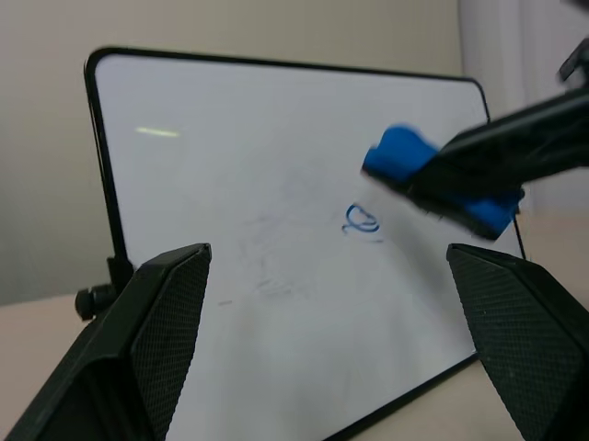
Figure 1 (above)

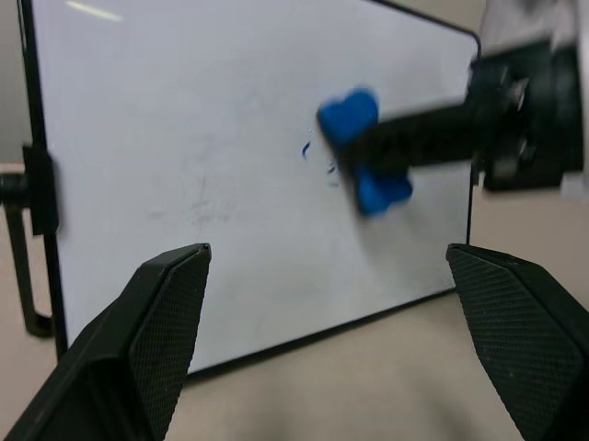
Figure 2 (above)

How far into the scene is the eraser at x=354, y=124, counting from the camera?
The camera is 20.0cm from the eraser at x=354, y=124.
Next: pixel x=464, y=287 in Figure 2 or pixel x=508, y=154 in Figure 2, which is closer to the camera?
pixel x=464, y=287 in Figure 2
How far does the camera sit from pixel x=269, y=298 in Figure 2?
Its depth is about 20.4cm.
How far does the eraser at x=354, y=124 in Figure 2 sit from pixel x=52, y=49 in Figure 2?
Roughly 14.2cm in a straight line.
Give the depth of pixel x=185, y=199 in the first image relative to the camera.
About 19.0cm from the camera.
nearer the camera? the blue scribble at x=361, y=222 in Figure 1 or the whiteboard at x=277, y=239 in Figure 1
The closer one is the whiteboard.
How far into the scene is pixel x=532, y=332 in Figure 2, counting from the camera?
The depth is 6.9cm.
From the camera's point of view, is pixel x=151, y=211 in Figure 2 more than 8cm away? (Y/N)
Y.
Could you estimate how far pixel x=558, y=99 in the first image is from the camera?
That's 12.1cm.
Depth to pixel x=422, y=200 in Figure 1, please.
Roughly 15.1cm.
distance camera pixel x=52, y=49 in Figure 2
The camera is 14.1cm from pixel x=52, y=49 in Figure 2.
